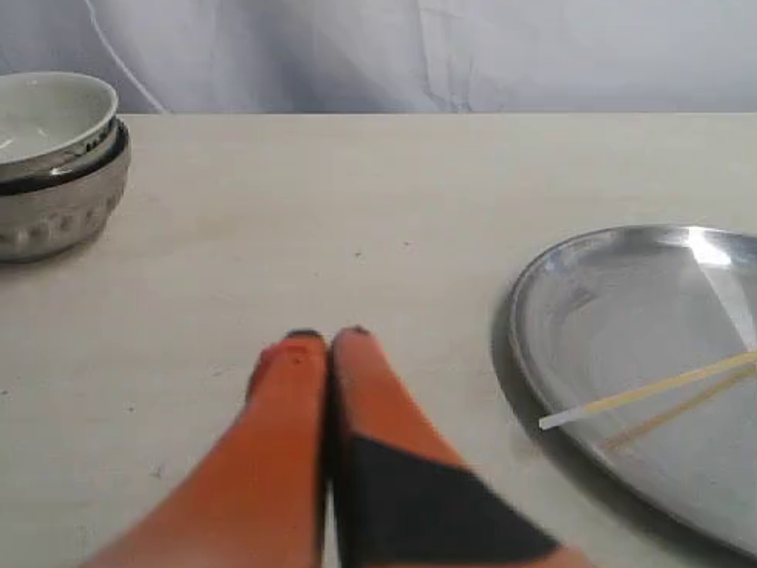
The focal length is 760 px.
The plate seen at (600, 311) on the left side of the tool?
no
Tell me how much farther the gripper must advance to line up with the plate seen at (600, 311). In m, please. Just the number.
0.295
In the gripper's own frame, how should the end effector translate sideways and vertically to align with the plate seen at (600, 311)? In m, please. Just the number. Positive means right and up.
0.164, -0.158
